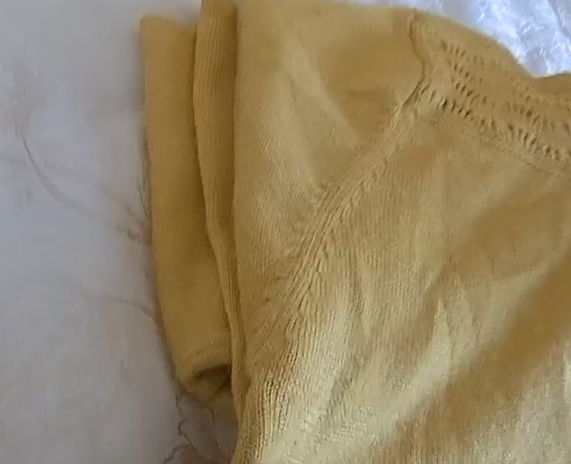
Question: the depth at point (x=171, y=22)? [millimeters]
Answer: 209 mm

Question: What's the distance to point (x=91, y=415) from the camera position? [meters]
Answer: 0.146 m

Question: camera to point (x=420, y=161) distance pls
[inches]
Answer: 6.7 in

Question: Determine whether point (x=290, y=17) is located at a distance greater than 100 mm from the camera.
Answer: yes

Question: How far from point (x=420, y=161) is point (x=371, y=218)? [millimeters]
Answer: 26 mm

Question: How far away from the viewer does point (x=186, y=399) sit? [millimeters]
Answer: 157 mm

